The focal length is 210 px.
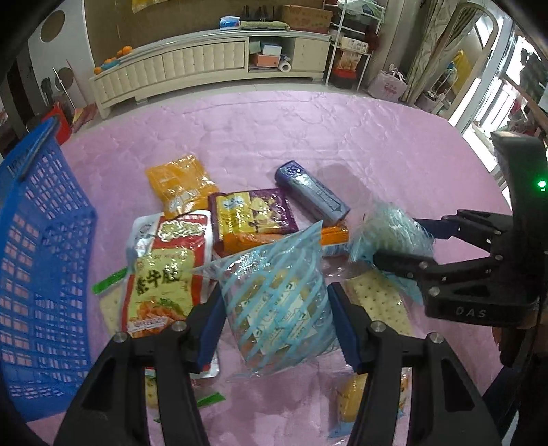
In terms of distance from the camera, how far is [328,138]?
249 mm

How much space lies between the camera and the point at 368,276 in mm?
154

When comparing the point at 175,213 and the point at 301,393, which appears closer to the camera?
the point at 301,393

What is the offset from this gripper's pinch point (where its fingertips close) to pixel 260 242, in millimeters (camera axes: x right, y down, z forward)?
(-12, -26, 18)

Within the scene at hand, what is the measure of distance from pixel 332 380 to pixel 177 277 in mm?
136

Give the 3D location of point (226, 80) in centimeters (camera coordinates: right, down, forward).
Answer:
(-35.8, -105.0, 117.1)

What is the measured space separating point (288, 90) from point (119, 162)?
294 mm

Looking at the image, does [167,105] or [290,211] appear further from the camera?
[167,105]

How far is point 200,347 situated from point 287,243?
0.220 feet

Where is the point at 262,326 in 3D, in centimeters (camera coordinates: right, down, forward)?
(-0.6, 4.1, 8.3)

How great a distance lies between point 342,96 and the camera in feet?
1.06

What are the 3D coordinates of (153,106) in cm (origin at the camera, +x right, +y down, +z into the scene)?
(-79.7, -79.8, 100.5)

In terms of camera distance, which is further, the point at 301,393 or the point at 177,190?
the point at 177,190

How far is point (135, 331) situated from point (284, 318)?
108mm

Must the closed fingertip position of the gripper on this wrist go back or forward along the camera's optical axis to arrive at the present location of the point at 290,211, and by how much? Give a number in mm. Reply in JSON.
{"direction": "forward", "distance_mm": 43}

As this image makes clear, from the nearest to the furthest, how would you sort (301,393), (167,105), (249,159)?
(301,393), (249,159), (167,105)

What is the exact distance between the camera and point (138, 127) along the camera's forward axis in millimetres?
241

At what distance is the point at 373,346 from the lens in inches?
2.46

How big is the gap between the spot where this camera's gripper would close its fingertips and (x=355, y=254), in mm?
61

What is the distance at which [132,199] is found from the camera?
7.10 inches

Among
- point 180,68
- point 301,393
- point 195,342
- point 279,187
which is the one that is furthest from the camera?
point 180,68

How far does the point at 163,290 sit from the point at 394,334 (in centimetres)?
13.8

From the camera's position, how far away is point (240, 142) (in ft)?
0.76

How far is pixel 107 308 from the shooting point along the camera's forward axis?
11.6 centimetres

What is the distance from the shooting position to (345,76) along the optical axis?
1.19m

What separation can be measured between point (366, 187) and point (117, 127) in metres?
0.39

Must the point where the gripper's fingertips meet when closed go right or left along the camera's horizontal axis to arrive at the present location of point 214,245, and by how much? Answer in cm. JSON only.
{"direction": "left", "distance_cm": 4.7}
